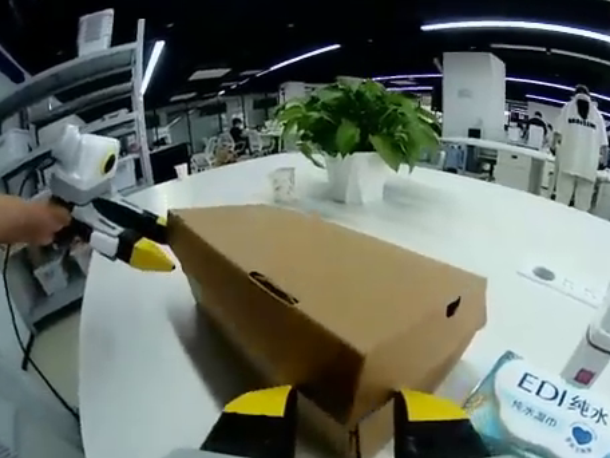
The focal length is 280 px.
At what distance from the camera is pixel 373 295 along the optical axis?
0.136 meters

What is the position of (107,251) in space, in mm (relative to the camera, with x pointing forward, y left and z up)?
(232, 199, -15)

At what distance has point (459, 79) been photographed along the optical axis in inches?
166.93

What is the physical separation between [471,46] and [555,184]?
12.361 feet

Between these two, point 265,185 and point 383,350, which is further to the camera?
point 265,185

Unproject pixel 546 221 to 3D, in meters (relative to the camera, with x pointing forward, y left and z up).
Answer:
(0.506, -0.584, 0.036)

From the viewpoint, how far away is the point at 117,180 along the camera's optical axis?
1.818m

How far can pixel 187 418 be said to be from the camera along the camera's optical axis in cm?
18.9

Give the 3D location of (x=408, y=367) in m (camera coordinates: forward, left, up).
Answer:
(0.112, -0.046, -0.063)

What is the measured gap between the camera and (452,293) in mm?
137

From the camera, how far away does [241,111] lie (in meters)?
6.287

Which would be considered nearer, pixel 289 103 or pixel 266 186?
pixel 289 103

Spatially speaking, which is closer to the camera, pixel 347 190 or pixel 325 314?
pixel 325 314

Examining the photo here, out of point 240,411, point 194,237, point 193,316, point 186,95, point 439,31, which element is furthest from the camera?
point 186,95

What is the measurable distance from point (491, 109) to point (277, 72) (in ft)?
15.714

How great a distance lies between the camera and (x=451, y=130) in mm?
4641

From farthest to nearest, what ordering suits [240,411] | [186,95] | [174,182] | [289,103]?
1. [186,95]
2. [174,182]
3. [289,103]
4. [240,411]

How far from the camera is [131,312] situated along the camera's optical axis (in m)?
0.342

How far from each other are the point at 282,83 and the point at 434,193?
21.465ft

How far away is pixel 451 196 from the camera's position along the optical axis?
0.701 m

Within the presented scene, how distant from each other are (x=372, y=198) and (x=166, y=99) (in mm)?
6944

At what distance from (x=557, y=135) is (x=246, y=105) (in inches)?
244.65

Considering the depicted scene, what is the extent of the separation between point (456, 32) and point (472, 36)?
0.340 metres
